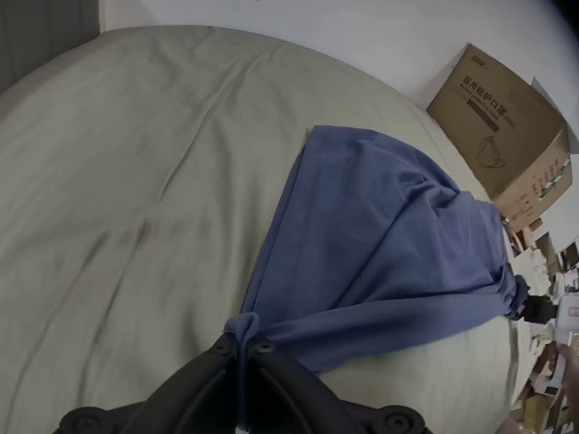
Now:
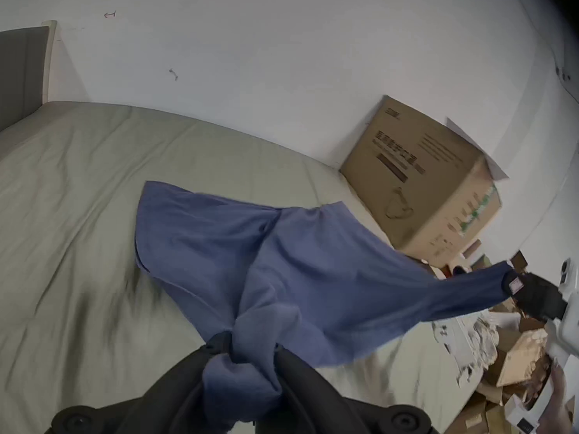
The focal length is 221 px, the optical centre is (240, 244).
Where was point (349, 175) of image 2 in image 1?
[437, 117]
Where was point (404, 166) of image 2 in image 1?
[495, 115]
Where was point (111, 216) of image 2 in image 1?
[248, 96]
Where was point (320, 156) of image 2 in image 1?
[409, 93]
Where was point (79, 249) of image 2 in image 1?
[220, 121]
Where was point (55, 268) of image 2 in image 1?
[187, 140]
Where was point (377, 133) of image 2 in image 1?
[465, 78]
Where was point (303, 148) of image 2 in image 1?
[392, 82]
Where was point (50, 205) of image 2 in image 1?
[156, 85]
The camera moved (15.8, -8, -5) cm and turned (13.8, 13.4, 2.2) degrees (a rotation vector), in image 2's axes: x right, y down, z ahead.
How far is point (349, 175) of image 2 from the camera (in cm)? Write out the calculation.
Same point in image 1: (437, 117)
Lens distortion: too large to triangulate
Depth by eye ~ 101.7 cm
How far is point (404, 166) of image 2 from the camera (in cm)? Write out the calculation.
Same point in image 1: (495, 115)
Lens distortion: too large to triangulate
Depth by eye ~ 70.5 cm
